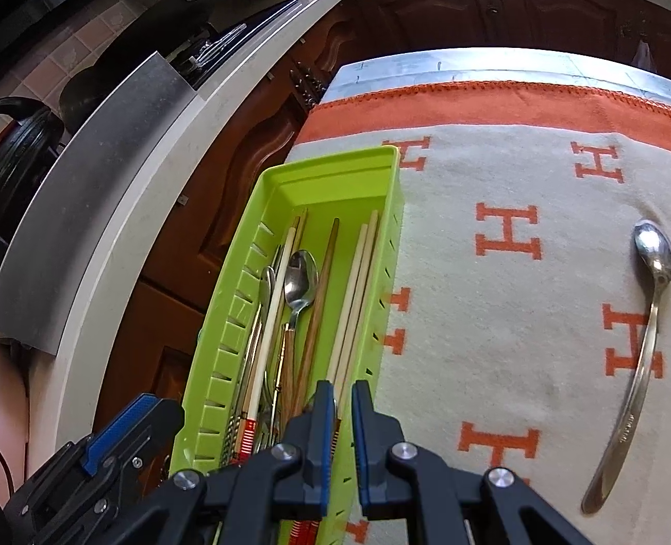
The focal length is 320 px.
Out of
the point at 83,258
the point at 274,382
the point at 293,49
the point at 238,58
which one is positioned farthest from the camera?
the point at 293,49

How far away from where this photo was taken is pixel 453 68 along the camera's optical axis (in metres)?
0.312

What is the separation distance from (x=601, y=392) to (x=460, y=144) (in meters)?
0.218

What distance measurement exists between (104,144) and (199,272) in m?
0.186

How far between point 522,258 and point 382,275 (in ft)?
0.309

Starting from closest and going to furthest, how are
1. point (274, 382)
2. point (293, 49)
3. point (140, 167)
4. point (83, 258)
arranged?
point (274, 382), point (83, 258), point (140, 167), point (293, 49)

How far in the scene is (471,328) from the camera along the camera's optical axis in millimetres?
172

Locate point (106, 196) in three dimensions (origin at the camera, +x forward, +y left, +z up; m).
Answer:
(0.255, 0.233, 0.085)

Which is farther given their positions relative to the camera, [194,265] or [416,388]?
[194,265]

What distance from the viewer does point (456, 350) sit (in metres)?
0.170

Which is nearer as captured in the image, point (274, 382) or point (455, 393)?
point (455, 393)

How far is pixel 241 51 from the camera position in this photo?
1.244 ft

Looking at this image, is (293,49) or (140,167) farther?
(293,49)

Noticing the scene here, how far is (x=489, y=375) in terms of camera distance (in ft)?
0.509

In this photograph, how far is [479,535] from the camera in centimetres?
5.2

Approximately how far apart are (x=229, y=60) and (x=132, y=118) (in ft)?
0.652

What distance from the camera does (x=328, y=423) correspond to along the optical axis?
9.0cm

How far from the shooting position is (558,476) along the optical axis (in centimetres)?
10.9

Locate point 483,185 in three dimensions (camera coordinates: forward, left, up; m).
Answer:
(0.214, -0.111, 0.069)

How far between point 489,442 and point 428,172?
20.1cm

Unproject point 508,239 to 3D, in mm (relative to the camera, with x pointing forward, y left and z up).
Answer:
(187, -115, 24)

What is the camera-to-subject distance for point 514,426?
135 mm

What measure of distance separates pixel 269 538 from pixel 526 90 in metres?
0.383
